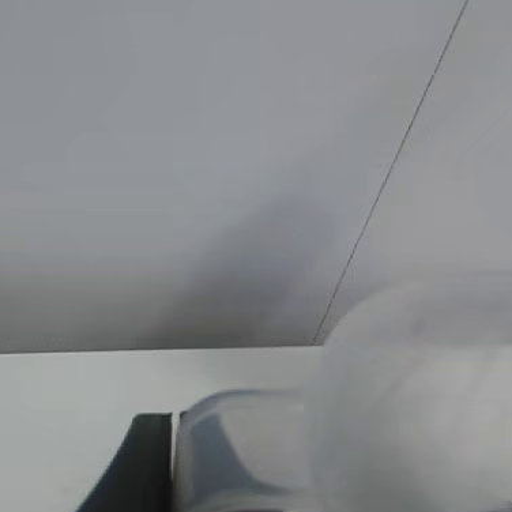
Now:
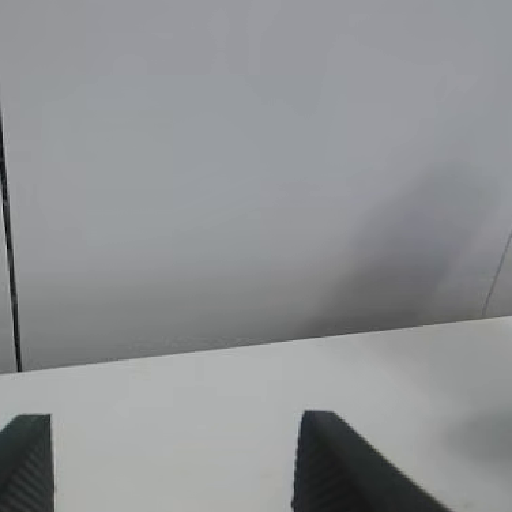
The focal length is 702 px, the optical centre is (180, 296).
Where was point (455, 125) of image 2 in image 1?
[302, 152]
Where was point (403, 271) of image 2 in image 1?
[245, 288]
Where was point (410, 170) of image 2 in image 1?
[257, 190]
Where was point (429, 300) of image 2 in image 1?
[268, 318]
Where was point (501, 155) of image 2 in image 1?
[343, 186]
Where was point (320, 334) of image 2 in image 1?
[160, 343]
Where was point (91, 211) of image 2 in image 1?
out of view
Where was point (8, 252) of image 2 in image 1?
out of view
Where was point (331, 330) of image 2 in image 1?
[171, 339]
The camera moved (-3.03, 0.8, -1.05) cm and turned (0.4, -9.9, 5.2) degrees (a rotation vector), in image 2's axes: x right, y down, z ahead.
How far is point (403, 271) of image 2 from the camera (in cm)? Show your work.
In image 1: (245, 288)
Lens distortion: small
Corrected for the turn = (245, 288) rotated by (-0.4, 9.9, -5.2) degrees = (370, 281)
Disparity in x = 370 − 403 = -33 px
Pixels from centre = 370 − 180 = 190 px
Depth = (focal length × move right − pixels from centre × move ahead) ÷ disparity = (702 × (-3.03) − 190 × (-1.05)) ÷ (-33) = (-2127.06 − (-199.5)) ÷ (-33) = -1927.56 ÷ (-33) = 58.4 cm
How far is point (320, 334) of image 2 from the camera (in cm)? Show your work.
In image 1: (160, 343)
Lens distortion: small
Corrected for the turn = (160, 343) rotated by (-0.4, 9.9, -5.2) degrees = (287, 345)
Disparity in x = 287 − 320 = -33 px
Pixels from centre = 287 − 180 = 107 px
Depth = (focal length × move right − pixels from centre × move ahead) ÷ disparity = (702 × (-3.03) − 107 × (-1.05)) ÷ (-33) = (-2127.06 − (-112.35)) ÷ (-33) = -2014.71 ÷ (-33) = 61.1 cm
